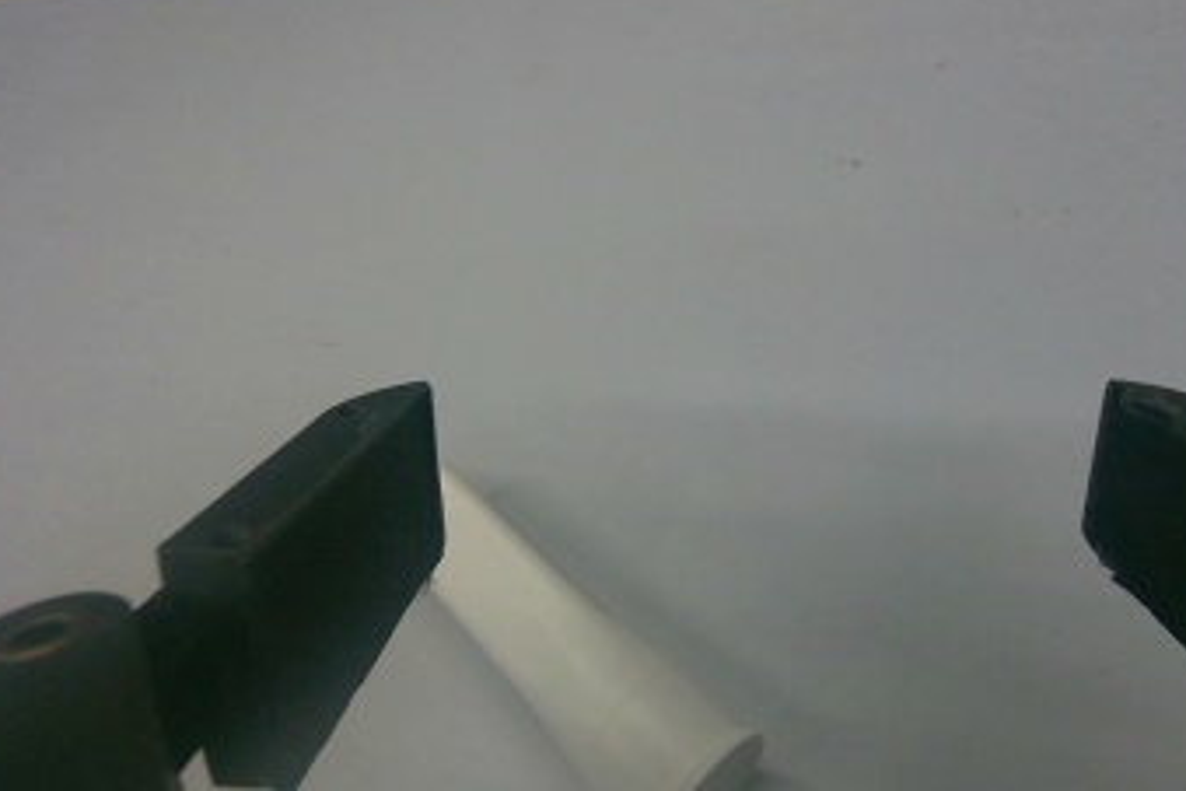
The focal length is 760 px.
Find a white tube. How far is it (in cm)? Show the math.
Position in the image: (648, 740)
Endpoints: (531, 704), (606, 616)
Size in pixels = √((606 − 531)² + (704 − 616)²) = 116 px
Real size ≈ 2.0 cm
Distance from the camera = focal length × real size / size in pixels = 760 × 2.0 / 116 = 13.1 cm
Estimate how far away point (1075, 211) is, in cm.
19.6
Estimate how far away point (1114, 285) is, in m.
0.181
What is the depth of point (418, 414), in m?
0.088
